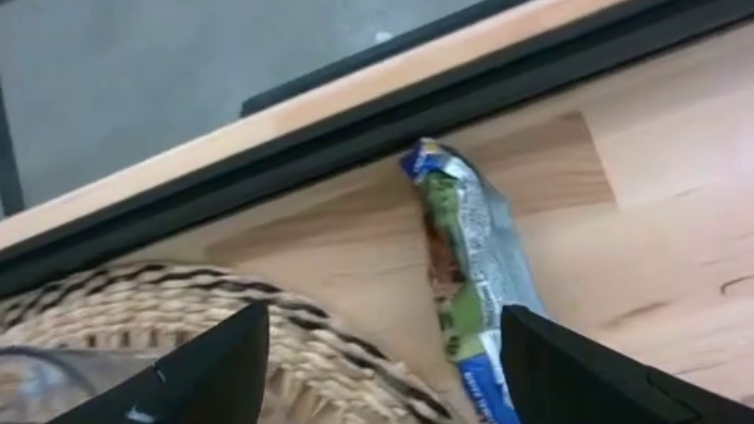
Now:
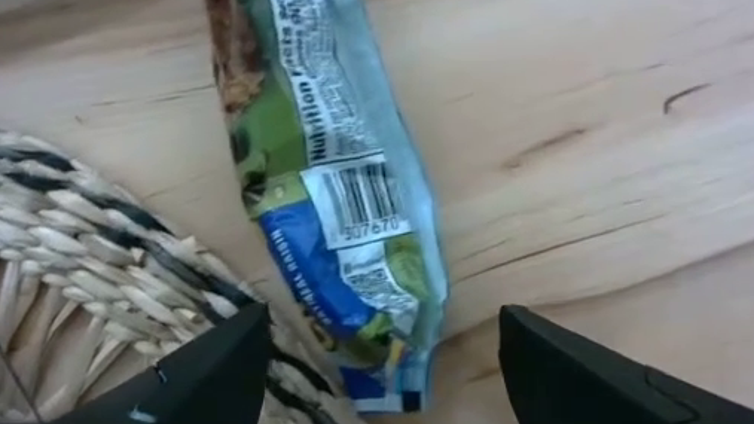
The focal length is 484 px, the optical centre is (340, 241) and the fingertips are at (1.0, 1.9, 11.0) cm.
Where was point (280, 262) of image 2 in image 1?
[468, 391]
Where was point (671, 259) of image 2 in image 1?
[733, 393]
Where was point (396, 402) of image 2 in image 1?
out of view
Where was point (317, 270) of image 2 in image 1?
[492, 397]
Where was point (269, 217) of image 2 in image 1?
[463, 364]
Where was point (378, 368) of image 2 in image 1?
out of view
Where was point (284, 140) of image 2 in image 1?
[472, 319]
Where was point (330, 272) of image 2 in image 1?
[499, 398]
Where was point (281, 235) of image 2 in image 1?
[471, 375]
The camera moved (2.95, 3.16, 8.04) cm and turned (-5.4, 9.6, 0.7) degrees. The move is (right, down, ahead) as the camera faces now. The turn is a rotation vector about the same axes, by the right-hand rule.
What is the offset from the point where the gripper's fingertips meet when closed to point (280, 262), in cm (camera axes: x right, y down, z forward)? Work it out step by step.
Match in image 1: (468, 391)
Lens distortion: small
With the camera's turn undone = (468, 391) rotated by (5.4, -9.6, -0.7) degrees = (384, 338)
Shift in x = 384 − 280 = 104 px
Pixels from centre = 384 − 340 = 44 px
Depth = (focal length × move right − pixels from centre × move ahead) / shift = (484 × 2.95 − 44 × 8.04) / 104 = (1427.8 − 353.76) / 104 = 1074.04 / 104 = 10.3 cm
Right of the camera = (x − centre x) × depth / focal length = (280 − 340) × 10.3 / 484 = -1.3 cm
Down from the camera = (y − centre y) × depth / focal length = (262 − 241) × 10.3 / 484 = 0.4 cm
Offset = (right, down, depth) − fingertips = (-1.3, 0.4, 10.3) − (1.0, 1.9, 11.0) = (-2.3, -1.5, -0.7) cm
If I closed now, would that point be between the fingertips? maybe
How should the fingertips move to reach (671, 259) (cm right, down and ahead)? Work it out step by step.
Match in image 1: (733, 393)
Lens distortion: small
With the camera's turn undone = (733, 393) rotated by (5.4, -9.6, -0.7) degrees = (608, 327)
Shift in y = 327 − 259 = 68 px
Pixels from centre = 327 − 241 = 86 px
Depth = (focal length × move down − pixels from centre × move ahead) / shift = (484 × 3.16 − 86 × 8.04) / 68 = (1529.44 − 691.44) / 68 = 838 / 68 = 12.3 cm
Right of the camera = (x − centre x) × depth / focal length = (671 − 340) × 12.3 / 484 = 8.4 cm
Down from the camera = (y − centre y) × depth / focal length = (259 − 241) × 12.3 / 484 = 0.5 cm
Offset = (right, down, depth) − fingertips = (8.4, 0.5, 12.3) − (1.0, 1.9, 11.0) = (7.4, -1.4, 1.3) cm
If I closed now, would that point be between the fingertips? no
